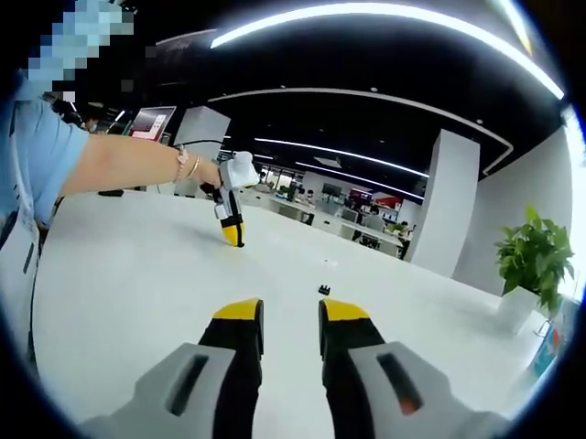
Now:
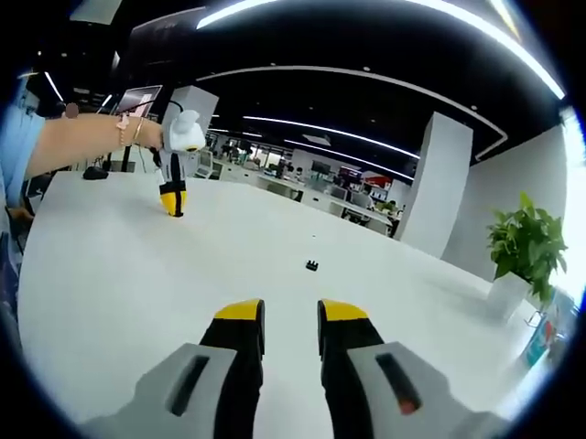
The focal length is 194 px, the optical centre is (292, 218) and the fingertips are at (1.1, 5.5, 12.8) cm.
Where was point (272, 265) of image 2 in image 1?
[285, 288]
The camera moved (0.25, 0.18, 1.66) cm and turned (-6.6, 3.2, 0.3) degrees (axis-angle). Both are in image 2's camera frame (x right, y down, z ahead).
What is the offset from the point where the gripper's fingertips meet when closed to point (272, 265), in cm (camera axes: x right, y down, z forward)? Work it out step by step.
In image 1: (285, 288)
Lens distortion: small
Corrected for the turn = (285, 288) rotated by (6.6, -3.2, -0.3) degrees = (275, 264)
Parallax in x = 275 − 272 = 3 px, too small to triangulate
Depth by eye ≈ 29.7 cm
Right of the camera ≈ -3.2 cm
Down from the camera ≈ 7.5 cm
Offset = (right, down, depth) − fingertips = (-3.2, 7.5, 29.7) − (1.1, 5.5, 12.8) = (-4.3, 2.0, 16.9) cm
Between the fingers? no
